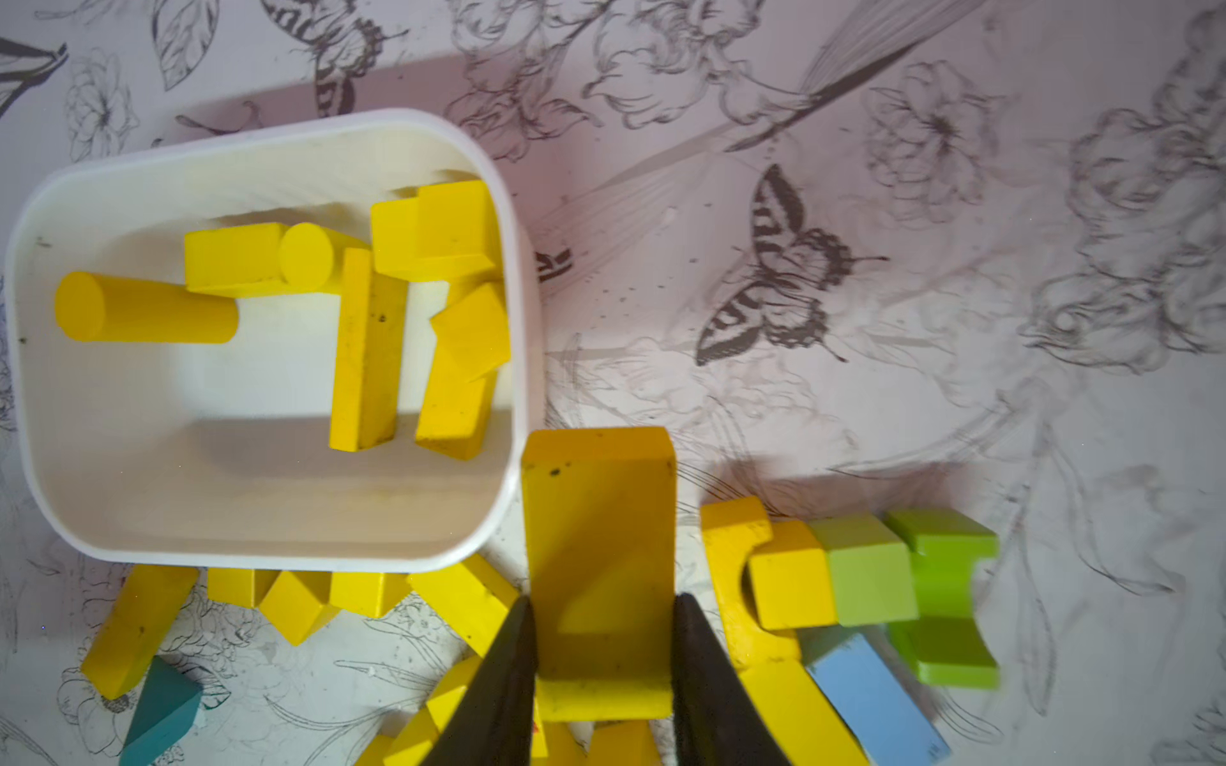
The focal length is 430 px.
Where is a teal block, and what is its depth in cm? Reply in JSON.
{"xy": [168, 706], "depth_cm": 25.5}
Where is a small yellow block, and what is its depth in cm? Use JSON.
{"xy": [364, 387], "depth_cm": 20.7}
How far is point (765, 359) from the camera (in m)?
0.20
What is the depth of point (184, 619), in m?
0.27
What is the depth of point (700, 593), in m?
0.21
